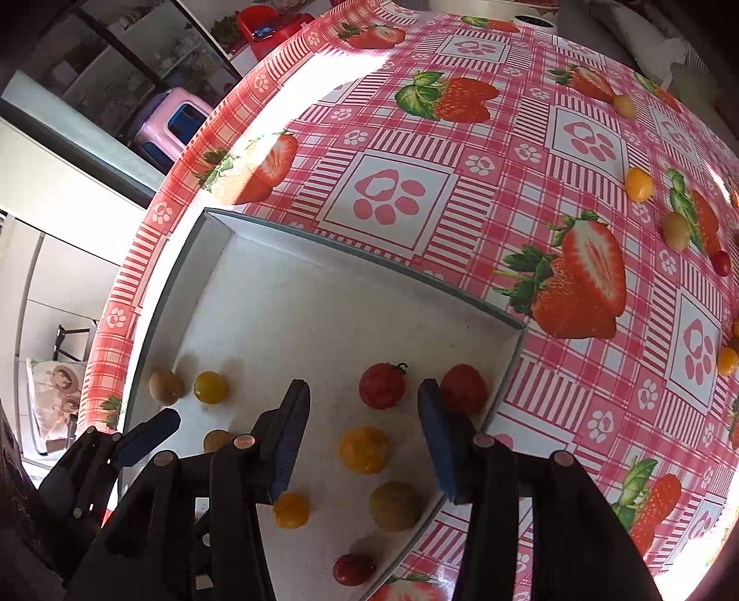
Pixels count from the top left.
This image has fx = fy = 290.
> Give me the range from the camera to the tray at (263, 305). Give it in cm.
17.5
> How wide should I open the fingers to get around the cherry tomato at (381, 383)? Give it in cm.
2.2
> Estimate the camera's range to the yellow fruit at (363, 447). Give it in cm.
11.9
